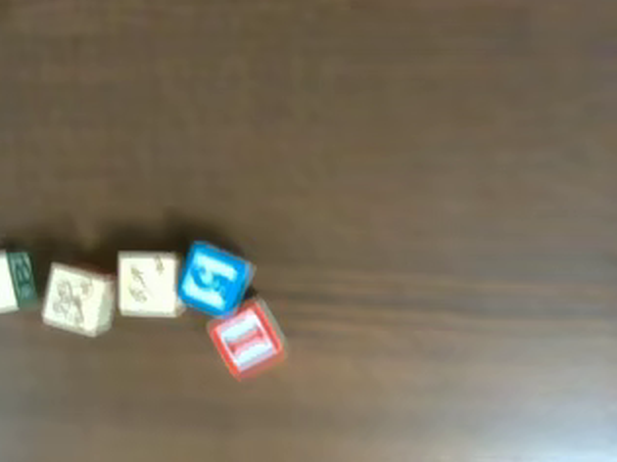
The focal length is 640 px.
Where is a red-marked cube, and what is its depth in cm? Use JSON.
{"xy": [249, 339], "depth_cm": 32.3}
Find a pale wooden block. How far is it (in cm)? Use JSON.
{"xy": [149, 298], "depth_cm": 32.8}
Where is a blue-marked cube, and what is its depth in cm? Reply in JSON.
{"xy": [214, 280], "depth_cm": 32.2}
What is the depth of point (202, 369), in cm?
36.1
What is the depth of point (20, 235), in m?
0.36
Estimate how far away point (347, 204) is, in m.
0.34
